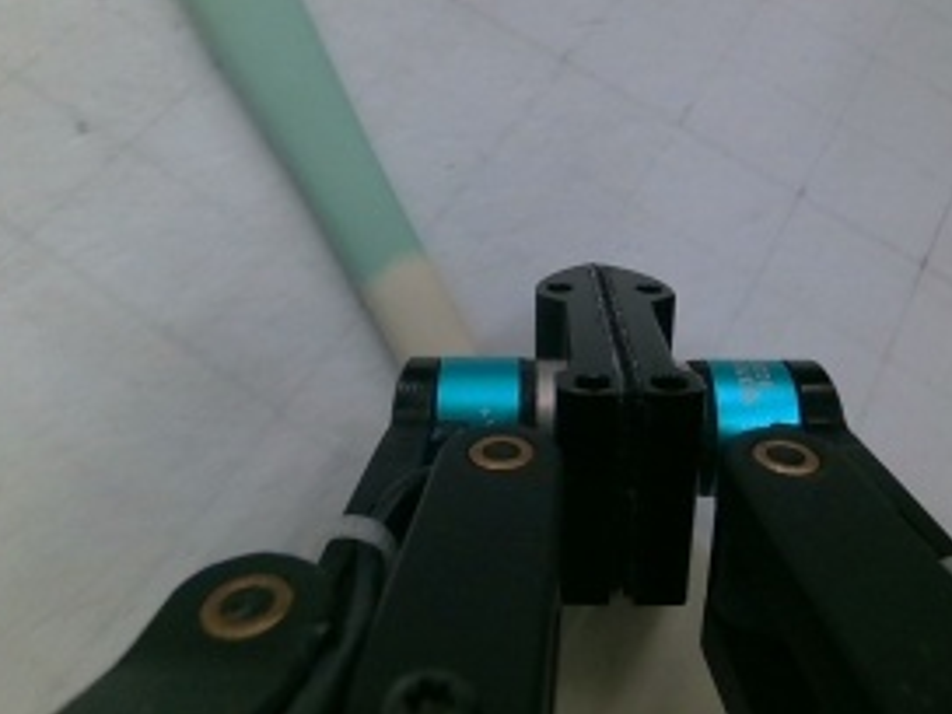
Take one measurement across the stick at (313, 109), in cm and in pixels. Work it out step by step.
Physical span ≈ 1.5 cm
Endpoints: (263, 135), (344, 94)
Span in pixels = √((344 − 263)² + (135 − 94)²) = 91 px
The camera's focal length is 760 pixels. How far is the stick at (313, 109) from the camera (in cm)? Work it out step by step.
Depth = focal length × physical span / span in pixels = 760 × 1.5 / 91 = 12.5 cm
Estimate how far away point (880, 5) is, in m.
0.156
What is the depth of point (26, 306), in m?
0.107
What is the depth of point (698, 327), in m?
0.119
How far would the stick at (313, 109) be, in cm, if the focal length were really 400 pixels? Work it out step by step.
Depth = focal length × physical span / span in pixels = 400 × 1.5 / 91 = 6.6 cm
